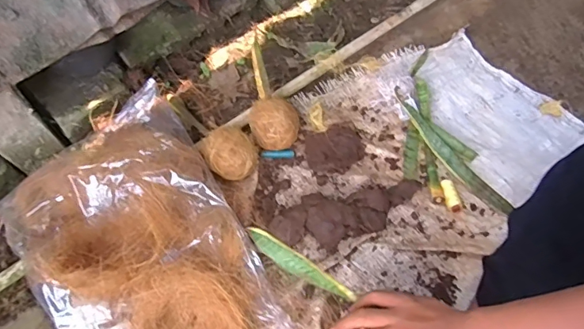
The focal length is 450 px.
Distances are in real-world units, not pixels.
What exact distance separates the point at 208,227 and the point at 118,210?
13.2 centimetres

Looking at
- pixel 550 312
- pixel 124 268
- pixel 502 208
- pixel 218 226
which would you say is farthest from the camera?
pixel 502 208

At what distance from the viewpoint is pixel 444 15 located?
37.32 inches

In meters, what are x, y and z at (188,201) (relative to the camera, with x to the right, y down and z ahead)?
(-0.152, 0.056, 0.671)

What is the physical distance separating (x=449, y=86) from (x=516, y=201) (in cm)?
24.9

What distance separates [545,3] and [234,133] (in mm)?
741

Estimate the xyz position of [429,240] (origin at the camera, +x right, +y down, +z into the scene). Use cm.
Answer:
(22.3, 12.4, 71.4)

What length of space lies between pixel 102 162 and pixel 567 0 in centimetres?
98.5

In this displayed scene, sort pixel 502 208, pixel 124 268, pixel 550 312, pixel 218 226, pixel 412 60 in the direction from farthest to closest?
pixel 412 60 > pixel 502 208 > pixel 218 226 > pixel 124 268 > pixel 550 312

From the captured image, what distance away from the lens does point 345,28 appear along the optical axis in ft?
3.014

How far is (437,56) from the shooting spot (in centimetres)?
88.3

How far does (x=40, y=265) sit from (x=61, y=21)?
12.63 inches

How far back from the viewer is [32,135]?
71.7 centimetres

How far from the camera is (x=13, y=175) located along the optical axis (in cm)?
75.6

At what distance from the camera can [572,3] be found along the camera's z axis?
37.69 inches

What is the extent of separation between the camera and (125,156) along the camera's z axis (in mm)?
681

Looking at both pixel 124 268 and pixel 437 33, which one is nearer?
pixel 124 268

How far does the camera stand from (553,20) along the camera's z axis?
938mm

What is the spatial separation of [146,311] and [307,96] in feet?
1.502

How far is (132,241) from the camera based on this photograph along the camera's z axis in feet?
2.060

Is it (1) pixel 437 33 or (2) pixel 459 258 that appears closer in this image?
(2) pixel 459 258

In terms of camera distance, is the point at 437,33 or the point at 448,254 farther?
the point at 437,33

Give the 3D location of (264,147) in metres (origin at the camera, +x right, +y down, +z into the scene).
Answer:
(-0.046, -0.028, 0.761)
